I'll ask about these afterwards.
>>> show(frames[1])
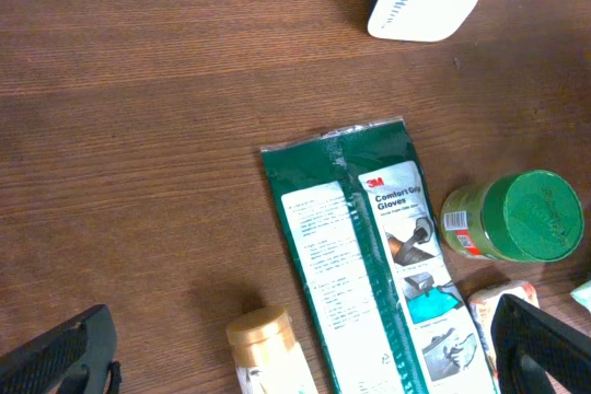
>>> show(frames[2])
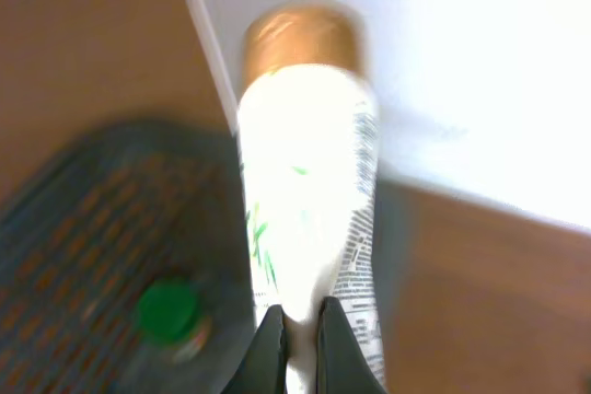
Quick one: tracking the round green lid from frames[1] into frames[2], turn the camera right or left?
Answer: left
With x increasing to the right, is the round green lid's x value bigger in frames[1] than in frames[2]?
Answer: yes
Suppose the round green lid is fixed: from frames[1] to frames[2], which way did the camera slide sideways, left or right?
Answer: right
